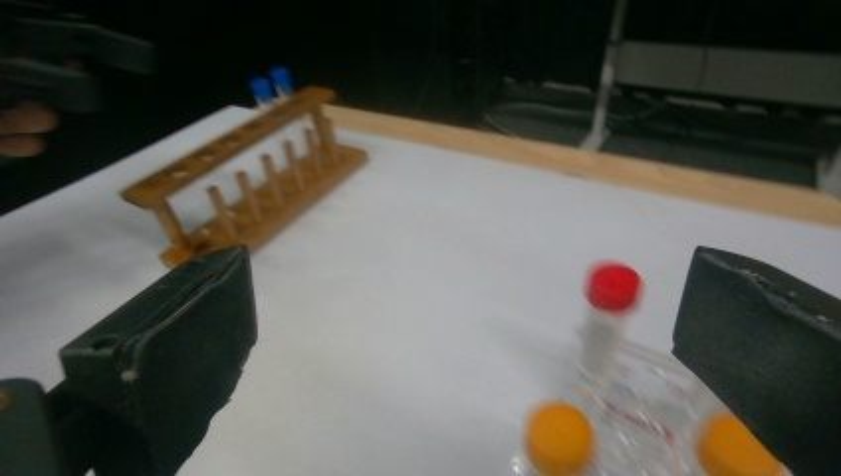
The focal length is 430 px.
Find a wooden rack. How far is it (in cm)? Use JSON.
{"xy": [246, 223], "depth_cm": 41.6}
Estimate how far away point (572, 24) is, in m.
1.977
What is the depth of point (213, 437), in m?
0.268
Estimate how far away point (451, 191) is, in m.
0.460
